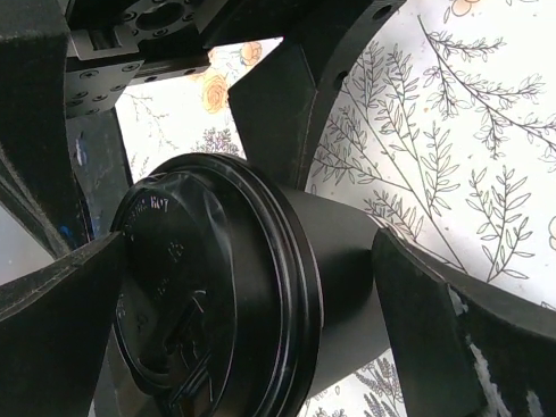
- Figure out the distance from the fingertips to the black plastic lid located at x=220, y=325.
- 41 millimeters
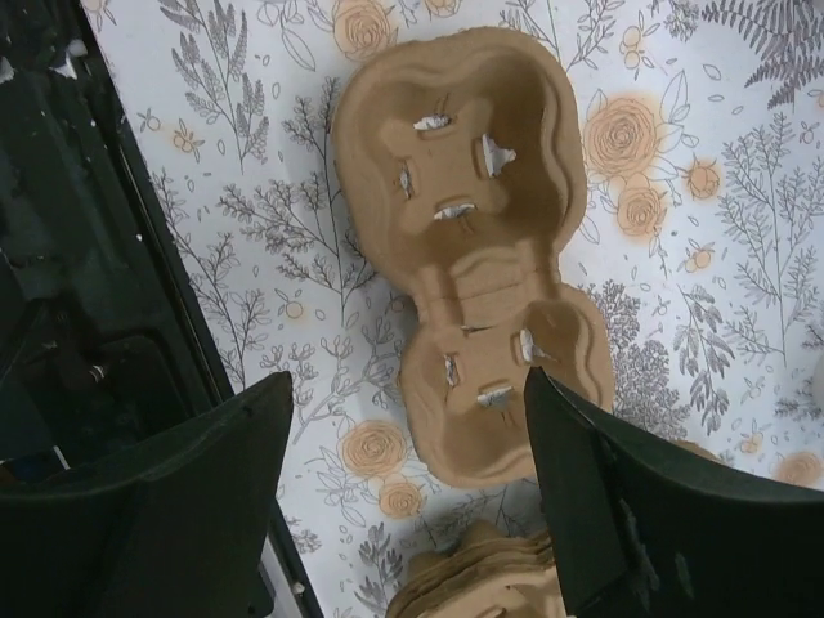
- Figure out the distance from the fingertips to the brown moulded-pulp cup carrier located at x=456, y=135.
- 150 millimeters
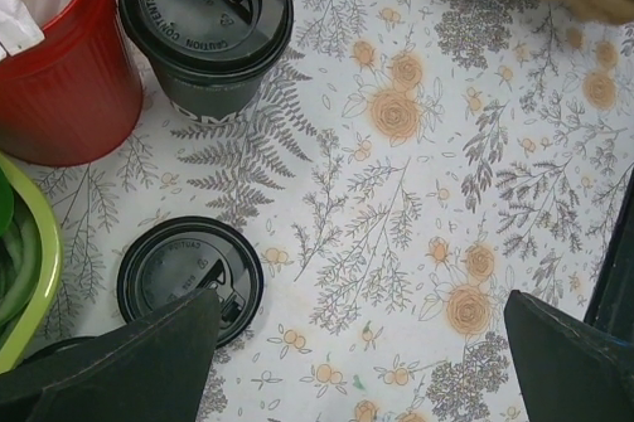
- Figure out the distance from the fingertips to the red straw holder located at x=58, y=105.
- 202 millimeters
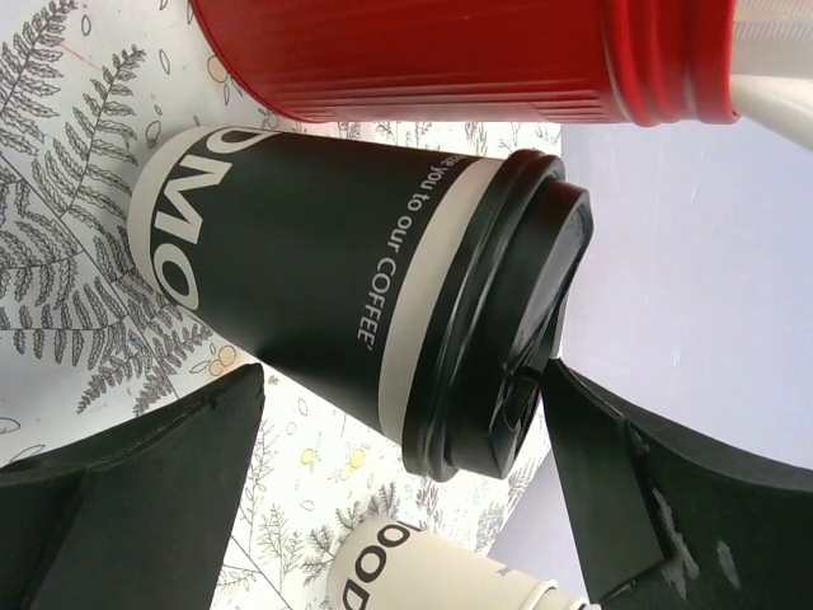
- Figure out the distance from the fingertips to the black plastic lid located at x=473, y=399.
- 50 millimeters
